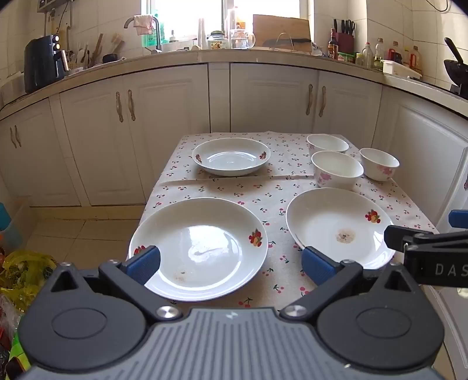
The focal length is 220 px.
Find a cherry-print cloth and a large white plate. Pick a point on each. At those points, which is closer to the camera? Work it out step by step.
Cherry-print cloth: pixel (265, 191), depth ≈ 41.5 cm
Large white plate: pixel (230, 156), depth ≈ 54.8 cm
Comparison: 41.5 < 54.8
Closer to the camera: cherry-print cloth
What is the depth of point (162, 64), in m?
0.700
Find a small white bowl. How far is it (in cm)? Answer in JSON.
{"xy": [380, 165], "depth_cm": 39.9}
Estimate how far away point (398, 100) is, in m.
0.705
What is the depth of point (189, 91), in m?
0.813
